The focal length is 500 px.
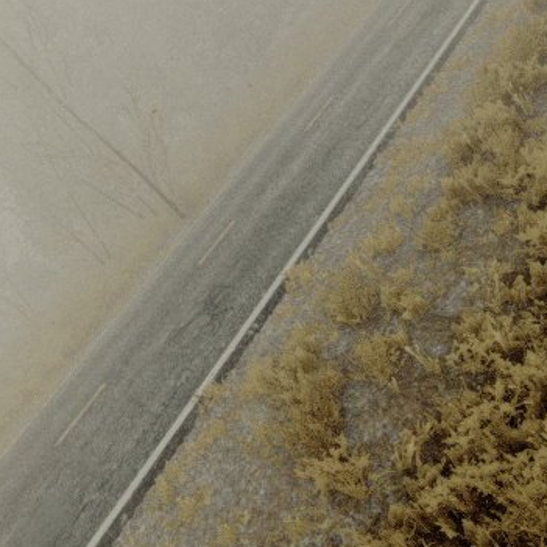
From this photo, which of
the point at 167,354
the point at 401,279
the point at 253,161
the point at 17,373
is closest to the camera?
the point at 401,279

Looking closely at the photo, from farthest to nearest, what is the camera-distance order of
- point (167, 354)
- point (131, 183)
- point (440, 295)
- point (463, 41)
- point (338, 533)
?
point (131, 183), point (463, 41), point (167, 354), point (440, 295), point (338, 533)

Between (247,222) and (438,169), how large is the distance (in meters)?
4.70

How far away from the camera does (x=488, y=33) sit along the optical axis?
10.7 meters

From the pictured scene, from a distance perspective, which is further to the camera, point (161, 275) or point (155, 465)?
point (161, 275)

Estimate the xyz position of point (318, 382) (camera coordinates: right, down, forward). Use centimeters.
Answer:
(45, 118, 549)

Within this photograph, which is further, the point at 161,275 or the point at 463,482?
the point at 161,275

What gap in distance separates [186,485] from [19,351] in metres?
18.8

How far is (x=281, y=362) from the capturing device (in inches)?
242

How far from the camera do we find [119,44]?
2664 cm

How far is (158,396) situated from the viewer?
799 centimetres

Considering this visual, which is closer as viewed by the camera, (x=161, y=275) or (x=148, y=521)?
(x=148, y=521)

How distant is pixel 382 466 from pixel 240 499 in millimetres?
1665

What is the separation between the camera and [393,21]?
1621cm

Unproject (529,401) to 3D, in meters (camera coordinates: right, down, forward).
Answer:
(1.69, 0.88, 3.69)

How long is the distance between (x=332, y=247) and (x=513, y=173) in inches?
111

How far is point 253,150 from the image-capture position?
1812cm

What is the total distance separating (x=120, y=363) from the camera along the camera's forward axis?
33.5 ft

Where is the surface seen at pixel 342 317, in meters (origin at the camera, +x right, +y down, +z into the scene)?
(0.78, 0.54, 6.22)

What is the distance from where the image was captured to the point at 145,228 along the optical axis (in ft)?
68.5

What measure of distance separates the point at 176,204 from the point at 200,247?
568 centimetres

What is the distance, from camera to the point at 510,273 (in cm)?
546

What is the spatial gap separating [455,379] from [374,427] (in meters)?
0.85
